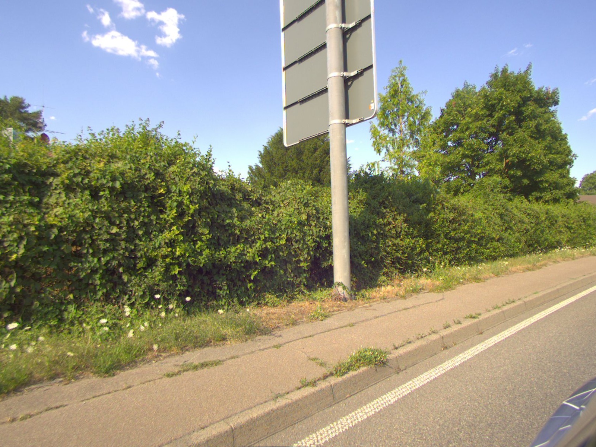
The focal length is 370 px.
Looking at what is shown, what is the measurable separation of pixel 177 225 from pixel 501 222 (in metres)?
11.5

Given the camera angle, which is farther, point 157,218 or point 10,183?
point 157,218

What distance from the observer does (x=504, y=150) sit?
21593 mm

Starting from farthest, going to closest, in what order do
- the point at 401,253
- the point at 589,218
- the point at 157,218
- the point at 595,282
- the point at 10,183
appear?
the point at 589,218 > the point at 595,282 > the point at 401,253 > the point at 157,218 > the point at 10,183

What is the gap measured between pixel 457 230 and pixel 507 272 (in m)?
1.69

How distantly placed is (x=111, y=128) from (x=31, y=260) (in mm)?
2229

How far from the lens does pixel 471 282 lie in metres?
8.29

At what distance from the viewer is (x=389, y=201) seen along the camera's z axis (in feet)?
27.8

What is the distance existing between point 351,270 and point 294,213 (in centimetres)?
141

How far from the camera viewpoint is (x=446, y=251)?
10139 millimetres

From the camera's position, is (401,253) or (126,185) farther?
(401,253)

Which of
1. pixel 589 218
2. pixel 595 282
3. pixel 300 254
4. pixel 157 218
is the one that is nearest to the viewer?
pixel 157 218

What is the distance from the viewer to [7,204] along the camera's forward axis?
12.7ft

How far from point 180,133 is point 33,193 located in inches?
86.4

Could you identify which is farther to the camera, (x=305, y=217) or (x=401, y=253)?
(x=401, y=253)

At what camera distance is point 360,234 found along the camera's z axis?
772 cm

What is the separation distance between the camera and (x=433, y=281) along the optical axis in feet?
27.0

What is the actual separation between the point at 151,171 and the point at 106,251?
1162mm

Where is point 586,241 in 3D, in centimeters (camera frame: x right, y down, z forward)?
(1419, 83, 1910)

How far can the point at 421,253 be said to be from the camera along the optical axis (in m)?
9.11

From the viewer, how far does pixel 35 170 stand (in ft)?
14.3

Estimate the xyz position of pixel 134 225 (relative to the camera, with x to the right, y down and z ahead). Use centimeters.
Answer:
(-211, 2, 467)

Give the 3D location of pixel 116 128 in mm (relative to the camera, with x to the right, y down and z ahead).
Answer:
(-2856, -1429, 5643)
